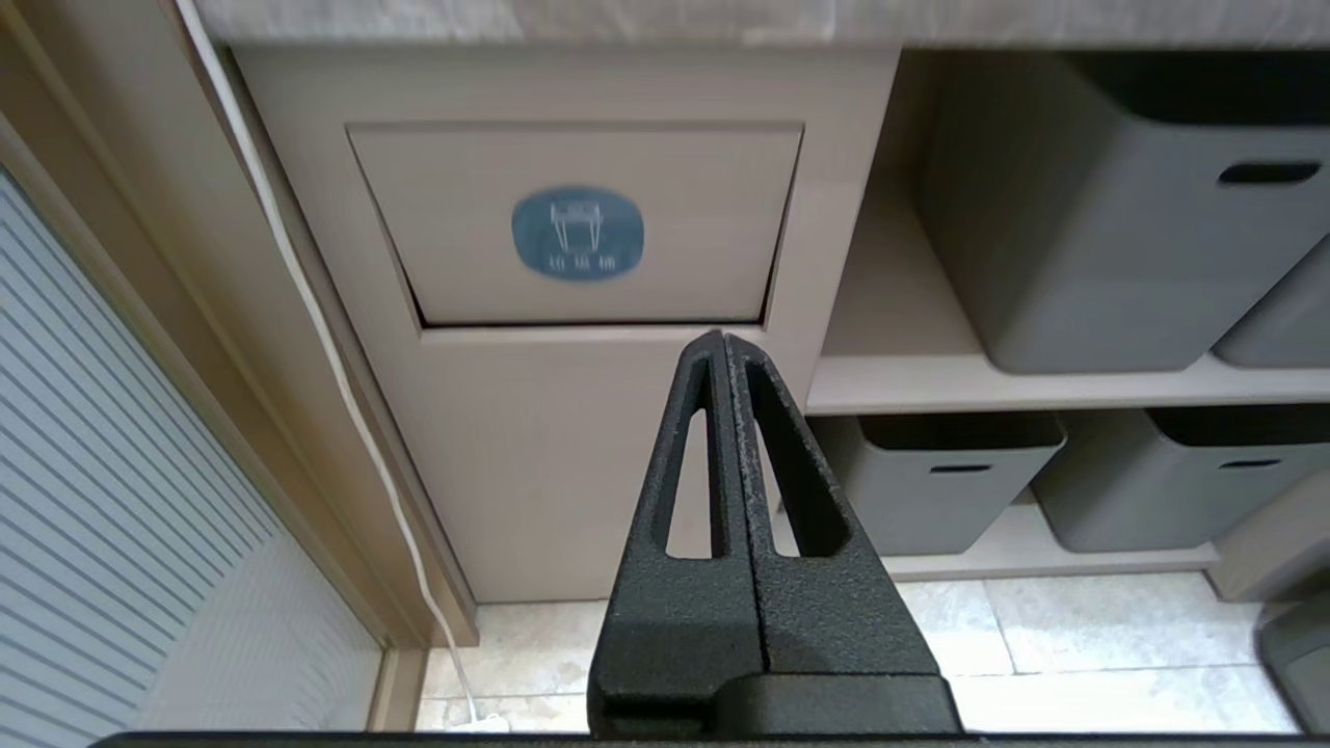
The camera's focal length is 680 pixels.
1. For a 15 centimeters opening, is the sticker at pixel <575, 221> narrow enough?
yes
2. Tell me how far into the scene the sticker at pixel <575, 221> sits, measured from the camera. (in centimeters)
50.6 centimeters
